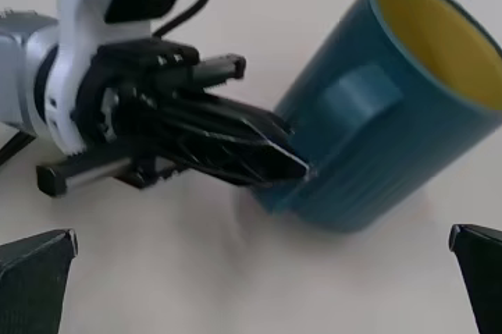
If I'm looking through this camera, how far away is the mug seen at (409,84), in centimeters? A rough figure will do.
Roughly 20 centimeters from the viewpoint.
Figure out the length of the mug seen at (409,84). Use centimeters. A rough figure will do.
That's around 12 centimeters.
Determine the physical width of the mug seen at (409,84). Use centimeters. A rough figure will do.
7 centimeters, roughly.
